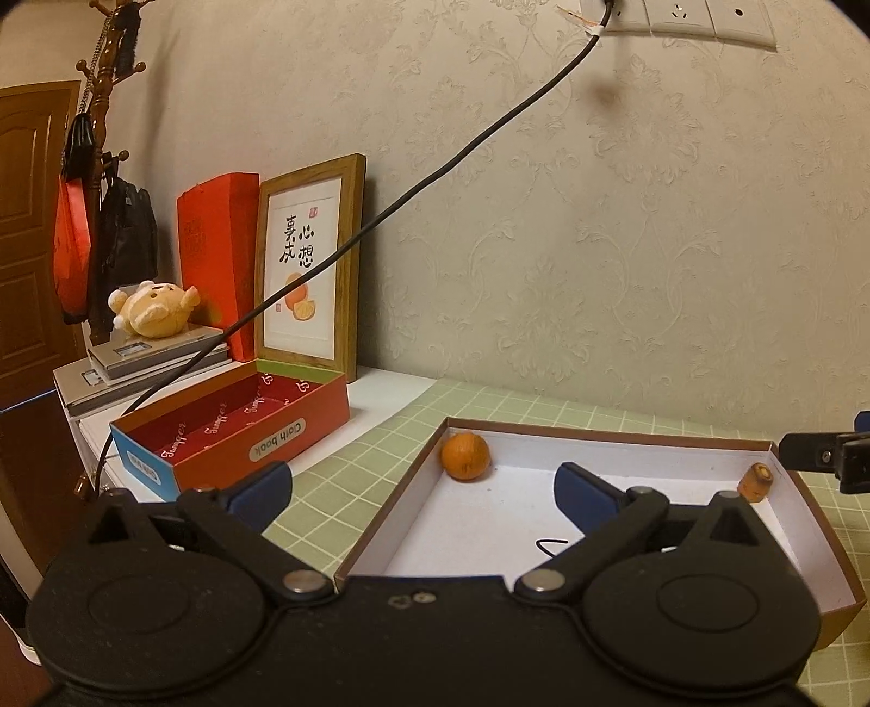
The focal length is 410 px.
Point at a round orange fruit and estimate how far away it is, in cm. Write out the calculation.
Pixel: (464, 457)
Opposite edges: (455, 432), (475, 480)
Span in pixels = √((475 − 455)² + (480 − 432)²) = 52 px
Real span ≈ 4.7 cm
Distance from the camera = focal length × real span ÷ span in pixels = 410 × 4.7 ÷ 52 = 37.1 cm
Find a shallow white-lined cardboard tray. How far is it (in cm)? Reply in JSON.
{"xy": [610, 440], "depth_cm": 33.8}
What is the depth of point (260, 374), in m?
0.55
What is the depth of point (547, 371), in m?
0.54
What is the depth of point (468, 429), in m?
0.38
